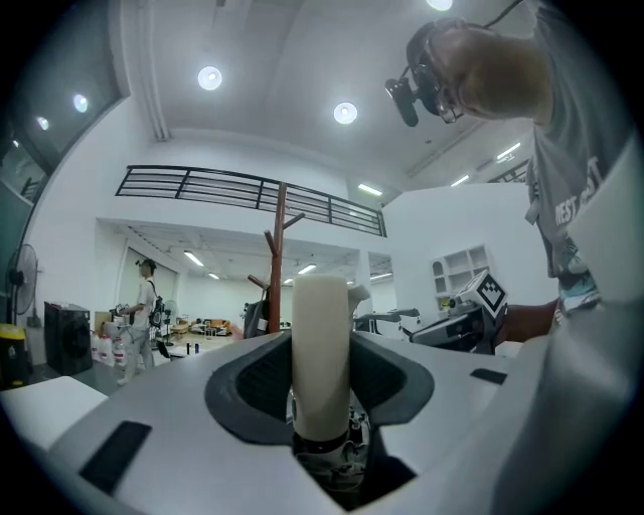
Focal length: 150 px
[request] So how far away from us is the spot at pixel column 262, row 306 in this picture? No need to be exact.
[reply] 0.4 m
[request] Check whether the distance from the camera to the spot at pixel column 440, row 242 exceeds 4 m. Write 1 for yes and 0 for no.
[reply] 0
[request] So how far away from us is the spot at pixel column 411, row 193 in this picture? No need to be exact.
[reply] 3.1 m
[request] how far is it the spot at pixel column 440, row 242 to the spot at pixel column 242, row 180
No need to be exact.
[reply] 3.9 m
[request] What's the distance from my viewpoint to the spot at pixel column 242, row 180? No need to be exact.
[reply] 2.6 m
[request] Tell me how far into the scene the spot at pixel column 398, row 258 sits, measured from the camera. No need to be exact.
[reply] 3.2 m
[request] Is the spot at pixel column 315, row 242 at less than 1 m from the camera? Write 1 for yes and 0 for no.
[reply] 0
[request] depth from camera for the spot at pixel column 229, row 139
No need to be exact.
[reply] 2.7 m
